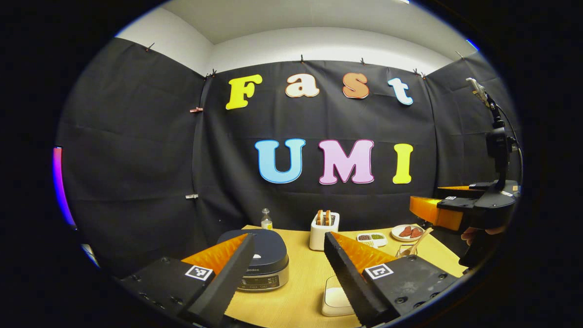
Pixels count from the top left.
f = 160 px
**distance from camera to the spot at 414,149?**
About 818 millimetres

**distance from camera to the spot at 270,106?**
About 1046 millimetres

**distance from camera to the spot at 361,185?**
About 908 millimetres

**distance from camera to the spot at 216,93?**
About 1104 millimetres

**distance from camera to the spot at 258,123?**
About 1044 millimetres

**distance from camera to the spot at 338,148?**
About 953 millimetres

